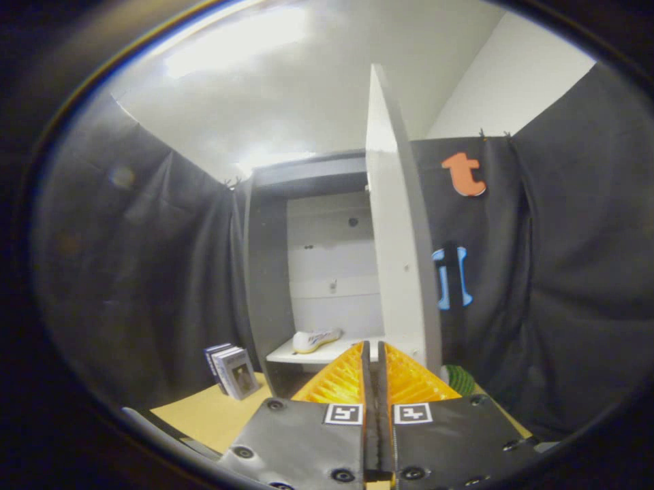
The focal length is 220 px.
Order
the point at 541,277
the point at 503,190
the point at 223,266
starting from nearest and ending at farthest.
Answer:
the point at 541,277
the point at 503,190
the point at 223,266

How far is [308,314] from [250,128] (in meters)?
2.198

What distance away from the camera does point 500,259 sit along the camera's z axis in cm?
67.8

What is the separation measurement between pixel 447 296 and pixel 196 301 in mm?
1166

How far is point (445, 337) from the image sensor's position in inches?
29.16

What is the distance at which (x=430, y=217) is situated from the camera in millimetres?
834

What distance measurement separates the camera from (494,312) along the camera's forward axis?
2.163 feet

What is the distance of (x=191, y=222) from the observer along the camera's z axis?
102.5 centimetres

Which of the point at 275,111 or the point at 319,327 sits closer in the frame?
the point at 319,327

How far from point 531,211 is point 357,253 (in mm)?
786

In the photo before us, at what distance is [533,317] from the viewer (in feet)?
1.874

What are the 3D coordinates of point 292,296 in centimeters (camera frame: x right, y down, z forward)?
(-13.6, 21.9, 82.2)

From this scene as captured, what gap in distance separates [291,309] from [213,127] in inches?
88.63

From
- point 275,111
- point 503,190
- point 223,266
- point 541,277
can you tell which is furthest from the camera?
point 275,111

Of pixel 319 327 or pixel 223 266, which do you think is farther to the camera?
pixel 223 266

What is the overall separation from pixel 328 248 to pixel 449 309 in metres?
0.557

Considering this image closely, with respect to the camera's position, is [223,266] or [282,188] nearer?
[282,188]

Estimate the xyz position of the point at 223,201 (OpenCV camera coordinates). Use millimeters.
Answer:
(-683, -323, 1321)

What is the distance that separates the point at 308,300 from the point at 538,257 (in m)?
0.949

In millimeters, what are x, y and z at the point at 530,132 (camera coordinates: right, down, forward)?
(859, -624, 554)

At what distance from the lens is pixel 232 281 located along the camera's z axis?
1250 millimetres

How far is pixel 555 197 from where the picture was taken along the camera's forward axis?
49.0cm

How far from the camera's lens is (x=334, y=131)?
209.9 cm
